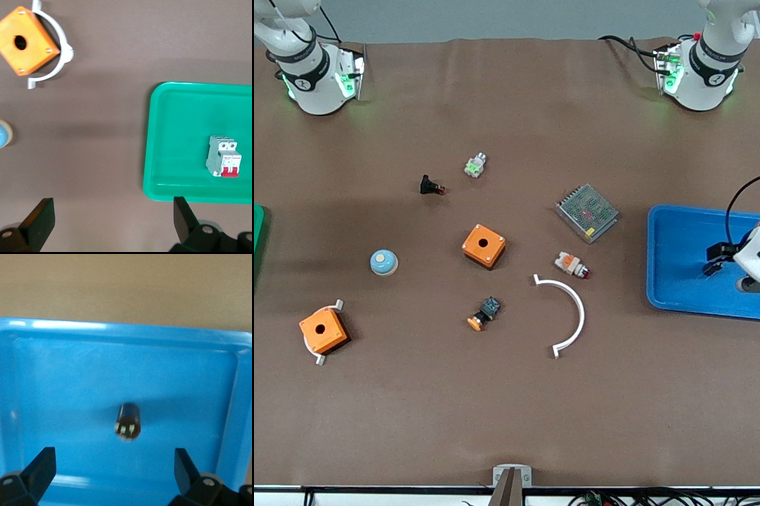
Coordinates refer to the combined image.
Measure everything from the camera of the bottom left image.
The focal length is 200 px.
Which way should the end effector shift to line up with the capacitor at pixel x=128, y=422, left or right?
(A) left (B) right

(B) right

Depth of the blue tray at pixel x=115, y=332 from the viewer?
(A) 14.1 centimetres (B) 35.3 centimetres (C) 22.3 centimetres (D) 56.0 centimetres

(C) 22.3 centimetres

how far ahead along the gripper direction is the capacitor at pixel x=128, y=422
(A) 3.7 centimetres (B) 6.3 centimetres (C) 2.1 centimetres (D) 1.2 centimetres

(B) 6.3 centimetres

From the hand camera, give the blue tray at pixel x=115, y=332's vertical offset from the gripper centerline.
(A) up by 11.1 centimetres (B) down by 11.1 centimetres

(A) up by 11.1 centimetres

